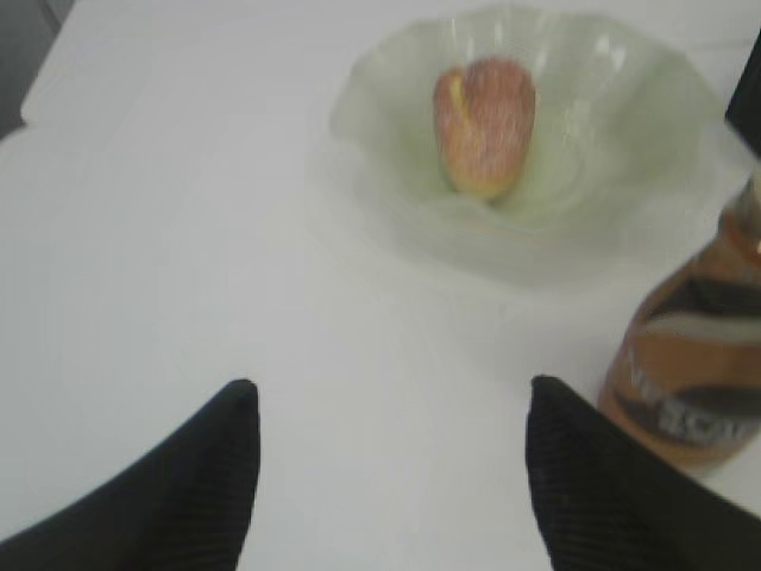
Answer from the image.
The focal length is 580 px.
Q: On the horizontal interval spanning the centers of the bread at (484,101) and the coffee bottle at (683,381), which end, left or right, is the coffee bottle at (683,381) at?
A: Right
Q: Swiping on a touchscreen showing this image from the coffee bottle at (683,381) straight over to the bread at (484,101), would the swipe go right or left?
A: Left
